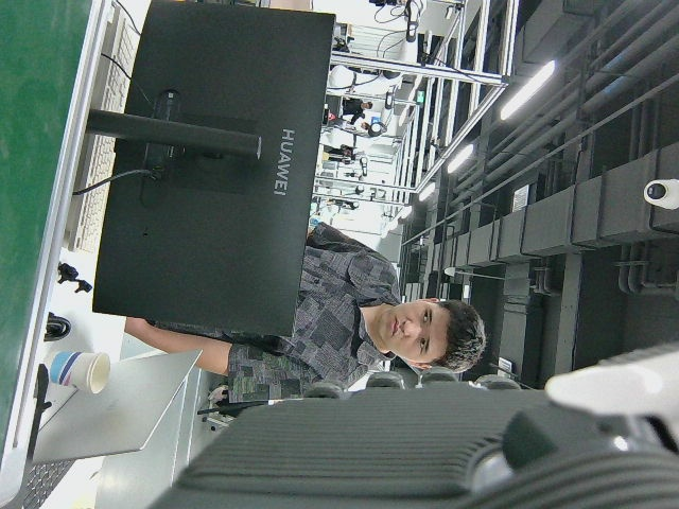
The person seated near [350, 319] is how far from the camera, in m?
1.19

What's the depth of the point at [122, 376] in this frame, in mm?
913

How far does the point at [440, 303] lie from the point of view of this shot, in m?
1.14

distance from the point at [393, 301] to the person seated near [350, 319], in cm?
13

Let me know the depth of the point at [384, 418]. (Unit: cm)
10

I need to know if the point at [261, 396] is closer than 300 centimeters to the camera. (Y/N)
Y

